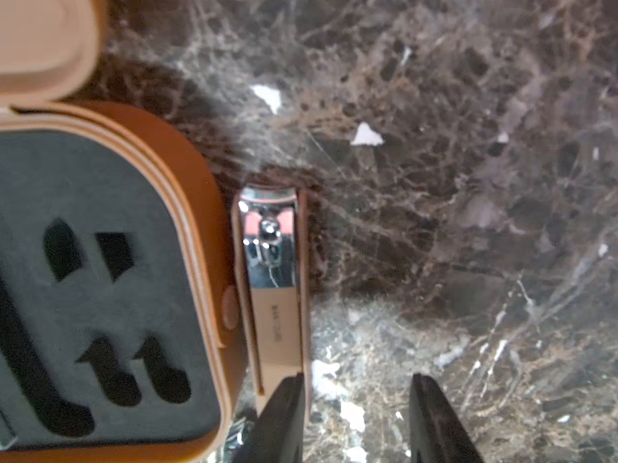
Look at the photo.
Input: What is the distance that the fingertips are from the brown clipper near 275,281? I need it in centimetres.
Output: Around 3.8 cm to the brown clipper near 275,281.
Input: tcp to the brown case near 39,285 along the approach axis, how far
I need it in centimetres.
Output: Looks like 0.7 cm.
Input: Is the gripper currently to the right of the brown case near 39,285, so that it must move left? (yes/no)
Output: Yes.
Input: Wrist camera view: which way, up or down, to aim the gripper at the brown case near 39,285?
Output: Up, in the camera frame.
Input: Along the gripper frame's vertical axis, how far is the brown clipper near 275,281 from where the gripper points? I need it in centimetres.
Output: It's 2.9 cm up.
